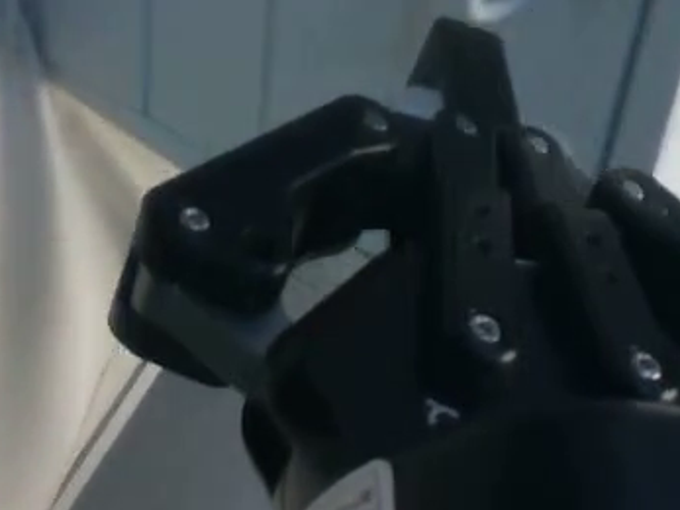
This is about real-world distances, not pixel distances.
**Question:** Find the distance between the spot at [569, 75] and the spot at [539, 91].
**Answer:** 0.012 meters

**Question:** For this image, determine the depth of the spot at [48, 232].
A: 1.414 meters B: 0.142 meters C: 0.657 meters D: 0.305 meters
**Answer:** C

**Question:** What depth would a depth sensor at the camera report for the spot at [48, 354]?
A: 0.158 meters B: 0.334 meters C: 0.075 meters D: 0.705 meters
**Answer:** D

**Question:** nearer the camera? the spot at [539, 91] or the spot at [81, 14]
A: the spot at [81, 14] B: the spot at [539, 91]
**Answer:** B

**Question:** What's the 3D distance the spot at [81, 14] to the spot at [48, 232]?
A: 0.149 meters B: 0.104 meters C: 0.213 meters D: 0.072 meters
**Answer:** A

